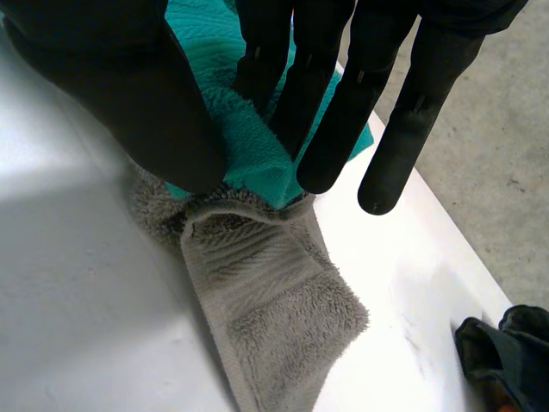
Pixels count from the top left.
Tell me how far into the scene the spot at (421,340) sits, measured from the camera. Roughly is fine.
It's 11in away.
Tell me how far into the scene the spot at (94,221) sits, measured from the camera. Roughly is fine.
It's 5in away.
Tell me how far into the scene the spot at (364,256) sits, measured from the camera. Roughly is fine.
It's 11in away.
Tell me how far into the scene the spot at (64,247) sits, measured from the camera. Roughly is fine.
It's 5in away.
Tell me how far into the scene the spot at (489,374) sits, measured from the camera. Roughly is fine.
It's 10in away.
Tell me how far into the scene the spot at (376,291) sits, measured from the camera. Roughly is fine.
It's 11in away.
